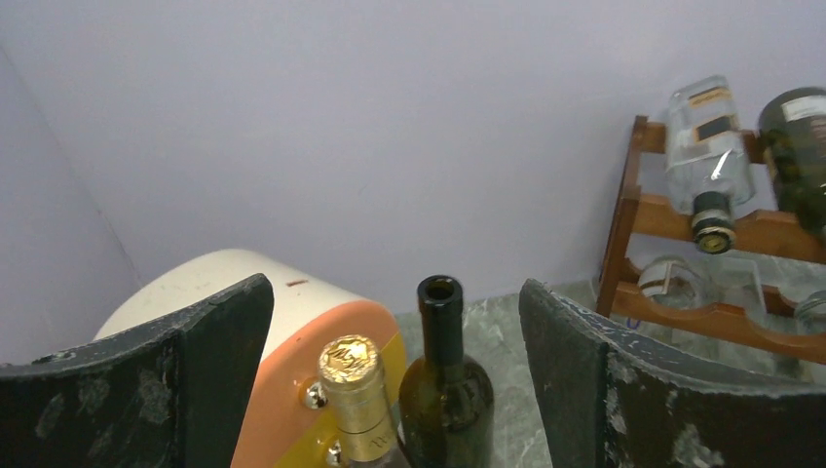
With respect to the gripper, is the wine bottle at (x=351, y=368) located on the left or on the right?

Left.

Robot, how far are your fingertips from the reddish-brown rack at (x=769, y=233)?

14.8 inches.

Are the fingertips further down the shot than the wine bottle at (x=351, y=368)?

No.

